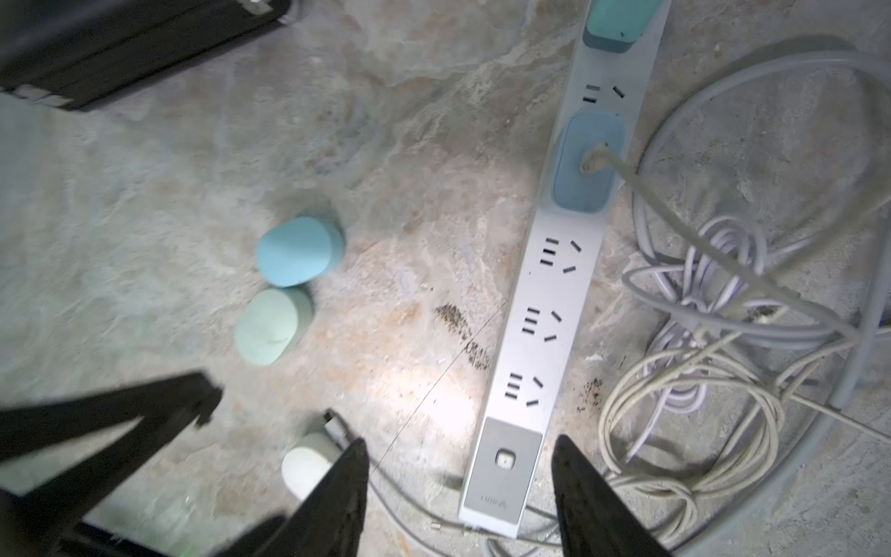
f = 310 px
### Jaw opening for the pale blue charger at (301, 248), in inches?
about 1.6 inches

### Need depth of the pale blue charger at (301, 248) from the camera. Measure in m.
about 0.216 meters

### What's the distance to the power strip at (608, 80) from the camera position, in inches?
about 7.0 inches

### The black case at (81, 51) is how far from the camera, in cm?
about 20.0 centimeters

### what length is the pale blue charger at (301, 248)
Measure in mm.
about 61 millimeters

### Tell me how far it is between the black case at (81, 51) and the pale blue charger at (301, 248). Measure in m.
about 0.177 meters

